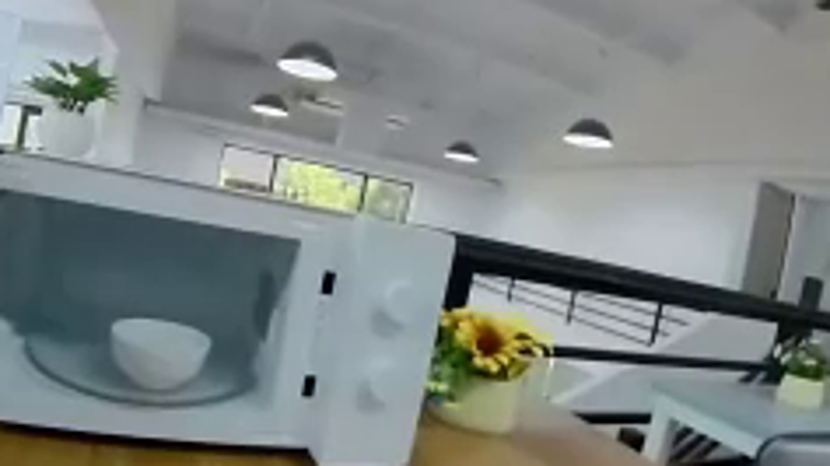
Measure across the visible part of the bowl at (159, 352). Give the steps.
Physical span ~ 9.4 cm
Opposite edges: (110, 355), (208, 355)
Span in pixels = 208 - 110 = 98 px
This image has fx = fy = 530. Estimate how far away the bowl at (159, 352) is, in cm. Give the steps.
Depth = focal length * physical span / span in pixels = 530 * 9.4 / 98 = 50.8 cm
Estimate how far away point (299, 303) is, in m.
0.489
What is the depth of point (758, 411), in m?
1.027
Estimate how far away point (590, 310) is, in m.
5.143
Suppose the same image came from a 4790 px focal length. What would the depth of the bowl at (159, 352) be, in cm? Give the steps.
Depth = focal length * physical span / span in pixels = 4790 * 9.4 / 98 = 459.4 cm
